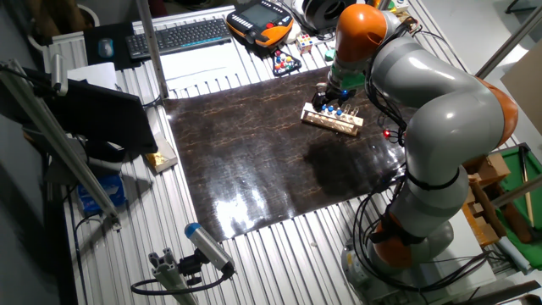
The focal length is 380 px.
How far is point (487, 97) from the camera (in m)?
0.717
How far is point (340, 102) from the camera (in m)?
1.343
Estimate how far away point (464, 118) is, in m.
0.696
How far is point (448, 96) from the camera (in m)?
0.745
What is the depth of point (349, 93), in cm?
131.0
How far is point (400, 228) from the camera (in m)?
0.920
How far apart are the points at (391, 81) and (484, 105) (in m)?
0.202
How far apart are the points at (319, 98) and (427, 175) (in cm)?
53.6
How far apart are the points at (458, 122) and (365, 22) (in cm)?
37.8
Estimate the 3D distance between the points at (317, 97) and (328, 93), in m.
0.037
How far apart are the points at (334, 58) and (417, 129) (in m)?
0.444
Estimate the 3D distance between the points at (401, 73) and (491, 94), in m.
0.180
